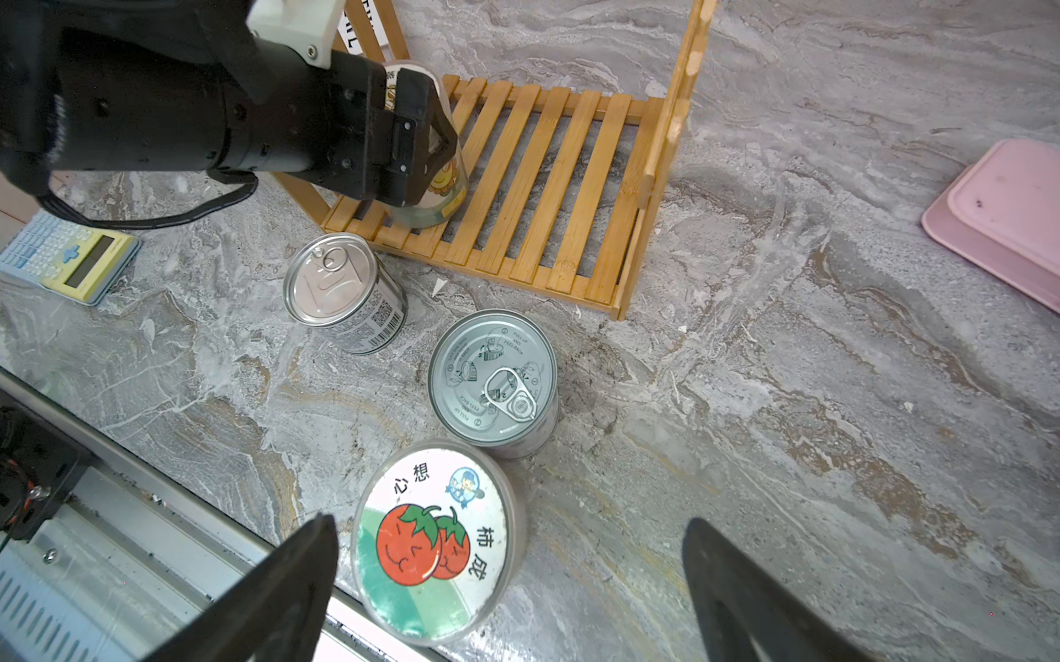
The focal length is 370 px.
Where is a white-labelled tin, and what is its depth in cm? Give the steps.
Position in the image: (344, 297)
Edges: (307, 325), (383, 267)
Apparent size = √((383 − 307)² + (325 − 267)²) = 96 px
Actual size ≈ 6.7 cm
Depth = focal length × actual size ÷ apparent size = 370 × 6.7 ÷ 96 = 25.8 cm
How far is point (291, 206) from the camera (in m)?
0.403
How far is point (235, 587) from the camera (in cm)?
6.9
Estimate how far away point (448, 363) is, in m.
0.219
